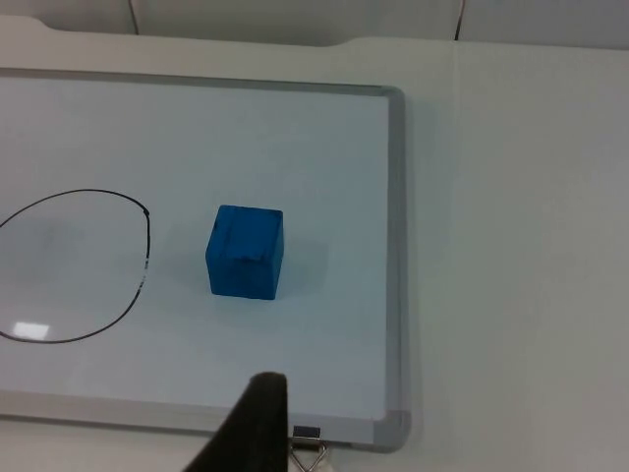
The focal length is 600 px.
- 3D distance between the binder clip at [307, 437] and the white table at [521, 247]: 24.5 cm
- relative depth the white table at [521, 247] wrt the binder clip at [307, 437]: 11.6 cm
- the blue cube at [247, 252] camera distance: 42.5 cm
- more remote of the point at [506, 453] and the point at [359, 75]: the point at [359, 75]
- the point at [487, 165] camera depth: 56.7 cm
- nearer to lens (the point at [118, 152] / the point at [399, 331]): the point at [399, 331]
- shallower of the point at [484, 201] and the point at [378, 349]: the point at [378, 349]
